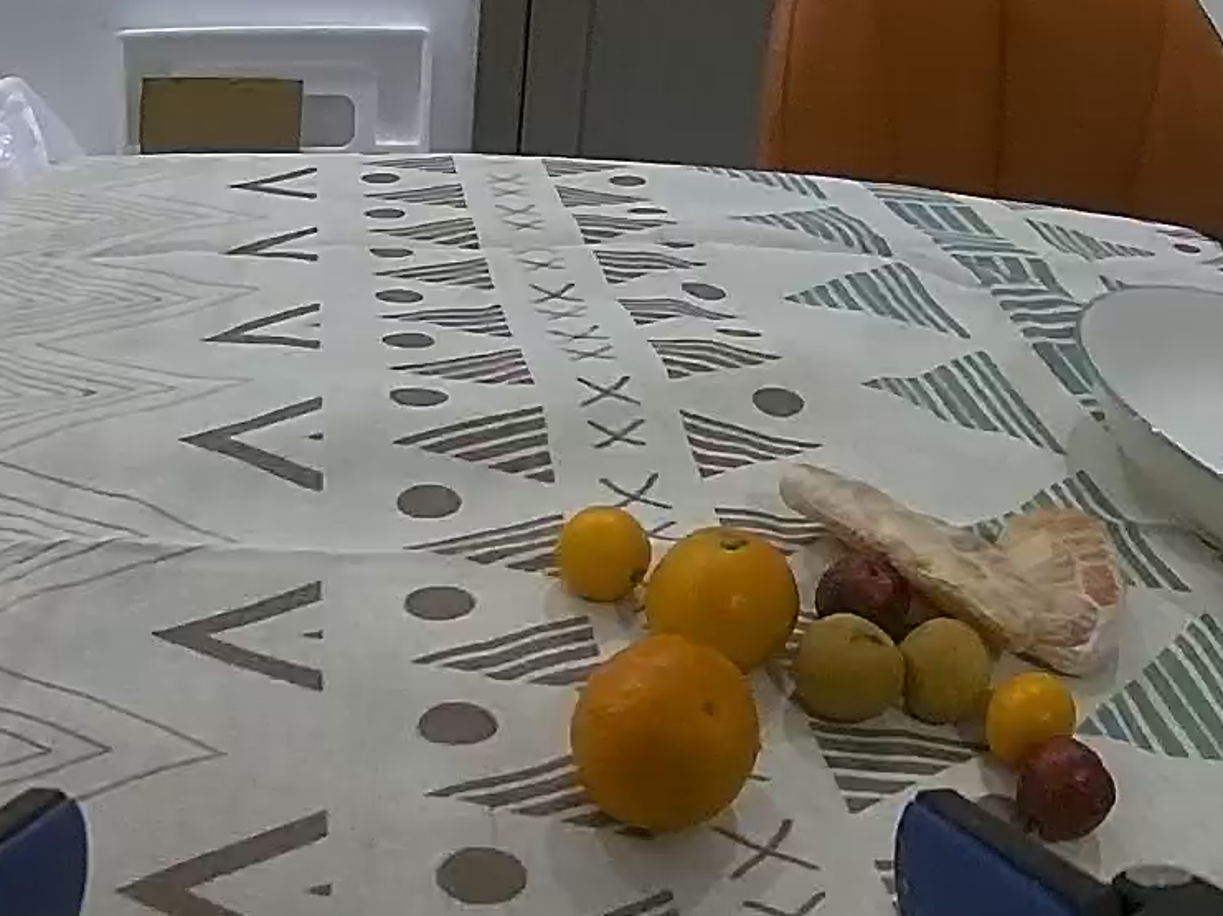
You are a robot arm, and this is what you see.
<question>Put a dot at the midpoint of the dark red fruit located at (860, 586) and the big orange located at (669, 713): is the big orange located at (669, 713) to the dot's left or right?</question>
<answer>left</answer>
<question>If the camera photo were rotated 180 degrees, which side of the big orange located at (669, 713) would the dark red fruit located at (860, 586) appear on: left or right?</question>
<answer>left</answer>
